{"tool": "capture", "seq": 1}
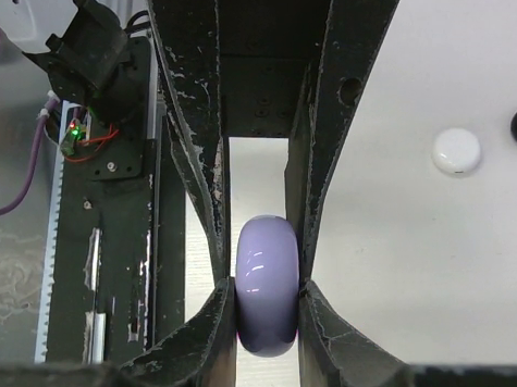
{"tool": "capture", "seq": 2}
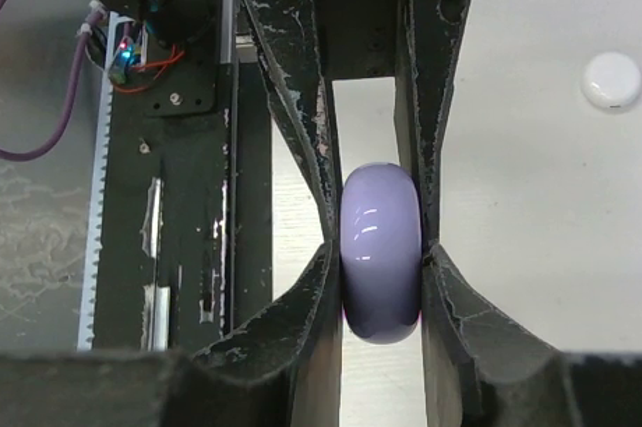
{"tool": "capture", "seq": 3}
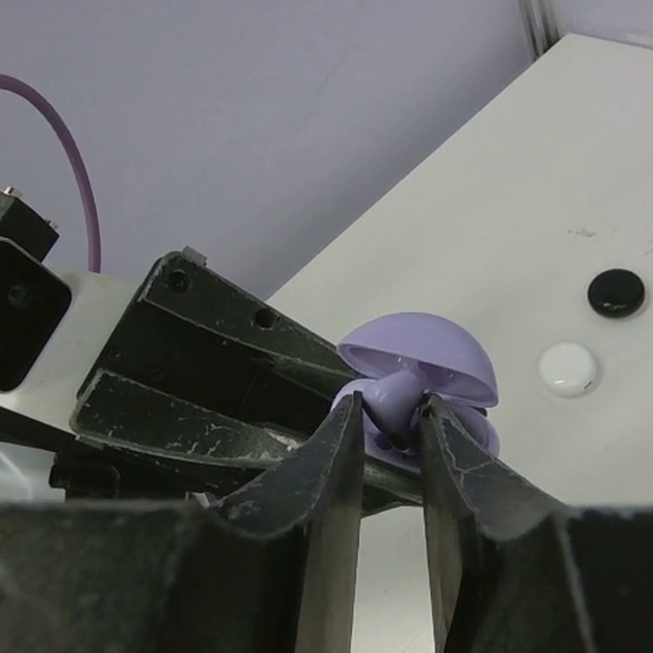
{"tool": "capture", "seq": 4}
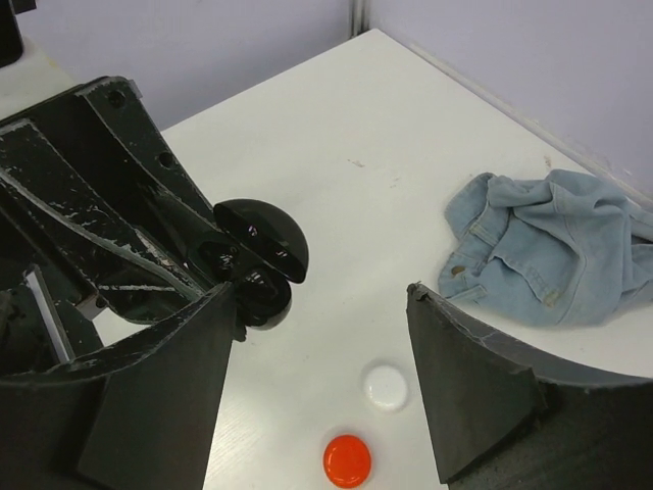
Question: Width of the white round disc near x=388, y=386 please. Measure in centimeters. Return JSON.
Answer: {"value_cm": 5.1}

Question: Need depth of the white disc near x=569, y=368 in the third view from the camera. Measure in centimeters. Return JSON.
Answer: {"value_cm": 47.7}

